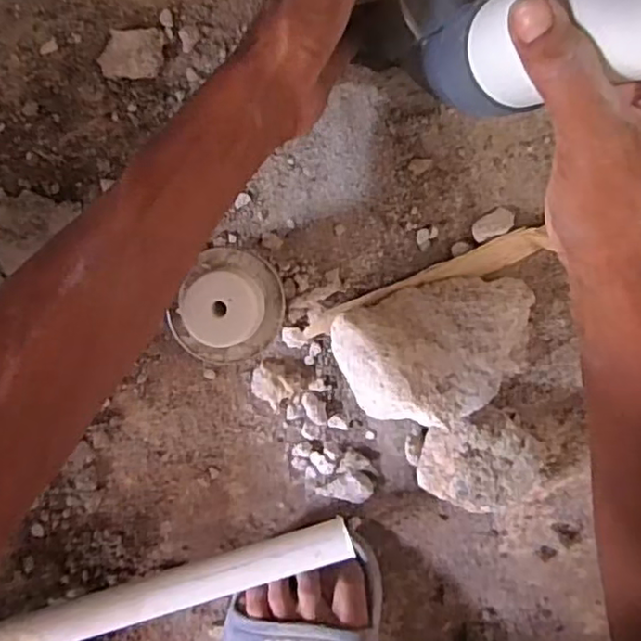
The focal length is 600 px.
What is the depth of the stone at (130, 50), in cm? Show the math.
Opposite edges: (97, 59), (164, 59)
Real span ≈ 4.0 cm
Span in the image = 164 - 97 = 67 px
Depth = focal length * real span / span in the image = 600 * 4.0 / 67 = 35.8 cm
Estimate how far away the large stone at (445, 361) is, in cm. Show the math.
Opposite edges: (330, 348), (526, 348)
Real span ≈ 13.0 cm
Span in the image = 526 - 330 = 196 px
Depth = focal length * real span / span in the image = 600 * 13.0 / 196 = 39.8 cm
